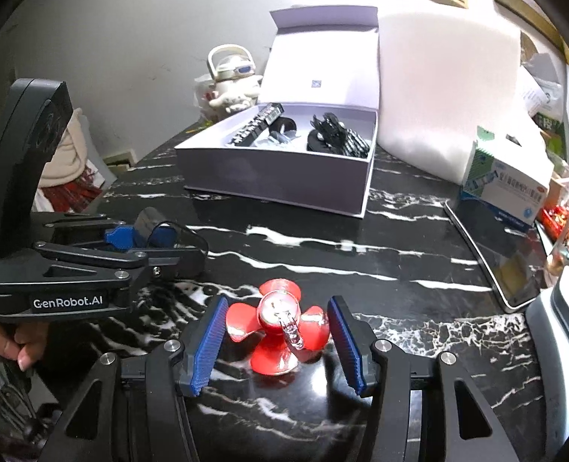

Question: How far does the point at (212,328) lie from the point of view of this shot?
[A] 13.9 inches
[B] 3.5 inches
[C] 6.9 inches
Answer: [B] 3.5 inches

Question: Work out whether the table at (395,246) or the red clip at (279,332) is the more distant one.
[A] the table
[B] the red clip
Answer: [A] the table

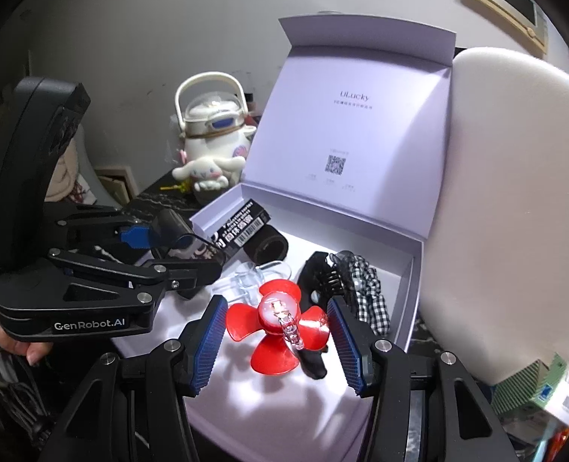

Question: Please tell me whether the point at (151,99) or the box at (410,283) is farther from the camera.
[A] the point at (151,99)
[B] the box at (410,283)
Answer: [A] the point at (151,99)

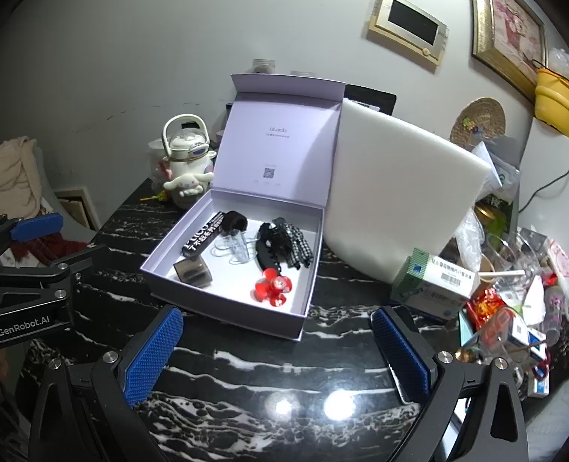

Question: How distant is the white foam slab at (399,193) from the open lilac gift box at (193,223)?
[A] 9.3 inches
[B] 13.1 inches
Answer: [B] 13.1 inches

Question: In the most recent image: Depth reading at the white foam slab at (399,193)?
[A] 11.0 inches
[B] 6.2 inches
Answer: [A] 11.0 inches

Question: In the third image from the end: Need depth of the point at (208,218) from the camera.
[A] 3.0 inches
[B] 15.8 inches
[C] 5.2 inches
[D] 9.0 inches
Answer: [D] 9.0 inches

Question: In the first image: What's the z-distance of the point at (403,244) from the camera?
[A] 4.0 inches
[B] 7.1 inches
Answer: [B] 7.1 inches

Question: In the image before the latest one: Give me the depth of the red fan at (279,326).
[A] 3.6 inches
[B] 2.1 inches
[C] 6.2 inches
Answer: [A] 3.6 inches

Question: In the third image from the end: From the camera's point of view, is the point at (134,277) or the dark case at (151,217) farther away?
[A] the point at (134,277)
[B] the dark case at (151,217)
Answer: [B] the dark case at (151,217)

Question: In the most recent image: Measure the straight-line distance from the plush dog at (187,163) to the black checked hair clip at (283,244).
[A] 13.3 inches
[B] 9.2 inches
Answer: [B] 9.2 inches

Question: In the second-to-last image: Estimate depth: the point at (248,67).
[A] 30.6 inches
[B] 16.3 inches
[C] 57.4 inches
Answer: [B] 16.3 inches

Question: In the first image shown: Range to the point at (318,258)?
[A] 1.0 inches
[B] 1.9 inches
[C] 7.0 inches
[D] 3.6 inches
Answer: [C] 7.0 inches

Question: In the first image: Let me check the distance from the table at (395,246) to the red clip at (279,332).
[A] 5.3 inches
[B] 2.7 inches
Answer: [A] 5.3 inches

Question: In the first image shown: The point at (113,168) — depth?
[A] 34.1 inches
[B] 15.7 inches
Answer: [A] 34.1 inches

